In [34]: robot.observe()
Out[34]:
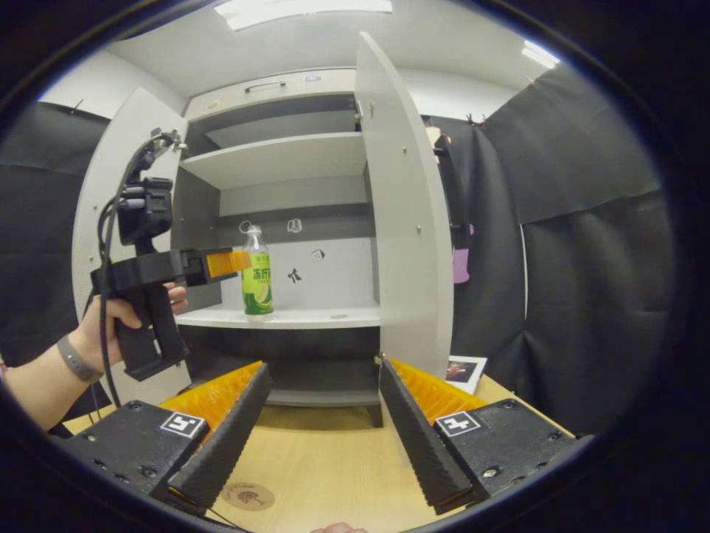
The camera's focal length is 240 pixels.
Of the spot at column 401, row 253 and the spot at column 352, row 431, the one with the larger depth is the spot at column 352, row 431.
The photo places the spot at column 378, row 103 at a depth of 28.8 cm.
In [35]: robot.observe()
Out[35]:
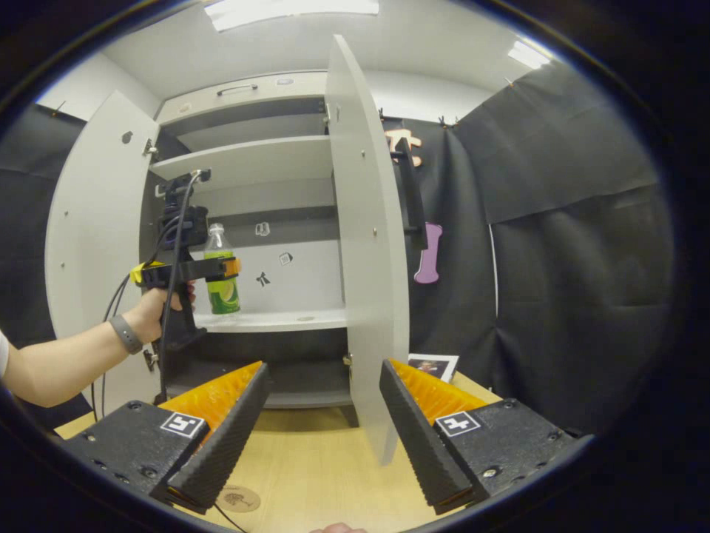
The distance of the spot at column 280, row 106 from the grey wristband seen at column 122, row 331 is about 67.4 cm.
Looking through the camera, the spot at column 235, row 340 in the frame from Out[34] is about 73.3 cm away.
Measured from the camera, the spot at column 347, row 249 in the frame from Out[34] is 76.8 cm away.
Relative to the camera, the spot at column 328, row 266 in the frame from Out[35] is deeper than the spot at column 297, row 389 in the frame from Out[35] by 24.4 cm.
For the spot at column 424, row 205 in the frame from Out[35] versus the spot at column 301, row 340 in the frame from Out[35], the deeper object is the spot at column 424, row 205 in the frame from Out[35].
